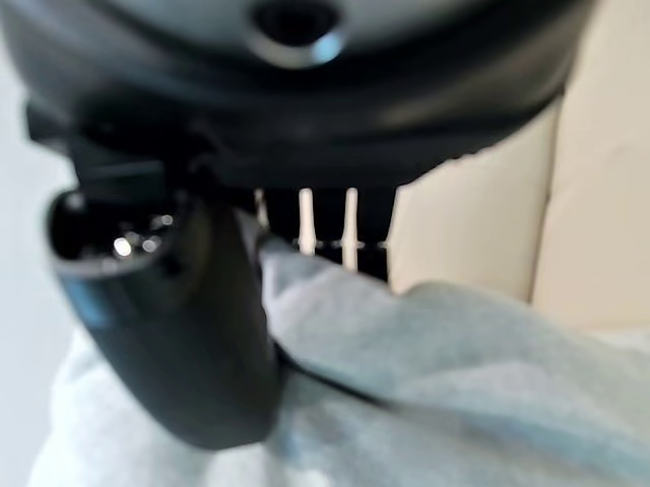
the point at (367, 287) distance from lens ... 10 centimeters
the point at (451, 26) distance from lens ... 4 centimeters
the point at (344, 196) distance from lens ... 11 centimeters
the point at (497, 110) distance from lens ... 5 centimeters
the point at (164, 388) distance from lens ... 7 centimeters
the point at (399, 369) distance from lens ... 10 centimeters
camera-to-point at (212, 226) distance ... 7 centimeters
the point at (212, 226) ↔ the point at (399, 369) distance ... 7 centimeters
